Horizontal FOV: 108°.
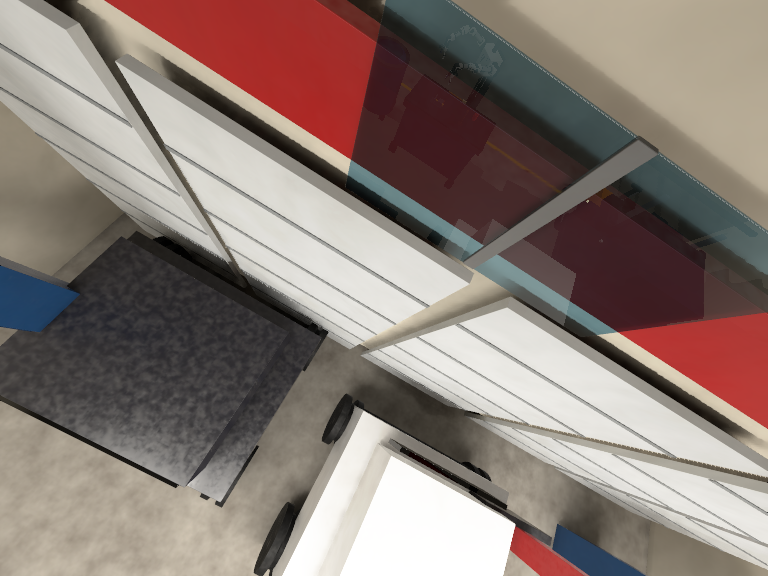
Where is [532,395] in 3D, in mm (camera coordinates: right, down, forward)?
(894, 647, 1676)

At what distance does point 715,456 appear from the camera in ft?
3.95

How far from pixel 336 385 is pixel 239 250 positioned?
2.08 m

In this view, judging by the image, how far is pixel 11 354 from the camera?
182.4cm

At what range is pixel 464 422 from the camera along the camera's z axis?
3734 millimetres

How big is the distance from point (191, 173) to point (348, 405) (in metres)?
2.50

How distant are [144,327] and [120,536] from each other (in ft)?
7.13

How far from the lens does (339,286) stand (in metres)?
1.67

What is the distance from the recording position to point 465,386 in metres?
2.28

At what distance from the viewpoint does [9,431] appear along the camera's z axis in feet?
8.46

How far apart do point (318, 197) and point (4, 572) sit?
4.23 m

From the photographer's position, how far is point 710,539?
9.356ft

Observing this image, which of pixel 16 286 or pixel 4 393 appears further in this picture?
pixel 4 393

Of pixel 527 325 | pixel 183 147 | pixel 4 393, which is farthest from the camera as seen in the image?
pixel 4 393

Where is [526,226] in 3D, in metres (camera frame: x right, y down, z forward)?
(0.328, -0.142, 0.642)

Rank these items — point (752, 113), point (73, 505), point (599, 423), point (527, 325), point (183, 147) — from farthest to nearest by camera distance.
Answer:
point (73, 505) > point (599, 423) > point (183, 147) > point (527, 325) > point (752, 113)

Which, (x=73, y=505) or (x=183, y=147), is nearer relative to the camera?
(x=183, y=147)

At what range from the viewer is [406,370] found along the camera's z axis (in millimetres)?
2935

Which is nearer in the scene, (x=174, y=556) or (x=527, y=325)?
(x=527, y=325)

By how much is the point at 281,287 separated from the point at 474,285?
1.76 meters

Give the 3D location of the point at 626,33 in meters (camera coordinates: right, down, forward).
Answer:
(0.377, -0.395, 0.433)

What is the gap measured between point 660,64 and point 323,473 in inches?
129.98

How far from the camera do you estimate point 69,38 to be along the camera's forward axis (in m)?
0.88
